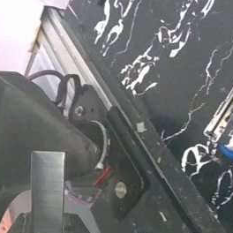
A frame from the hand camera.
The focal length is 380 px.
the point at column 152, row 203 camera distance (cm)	42.8
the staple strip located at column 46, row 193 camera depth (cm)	13.8
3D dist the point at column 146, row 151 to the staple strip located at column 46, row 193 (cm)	31.3
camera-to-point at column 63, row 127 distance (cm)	15.6
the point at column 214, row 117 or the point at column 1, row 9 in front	point at column 214, row 117
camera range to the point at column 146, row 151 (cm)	44.5
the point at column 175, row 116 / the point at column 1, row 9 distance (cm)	41.1
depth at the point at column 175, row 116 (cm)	41.0
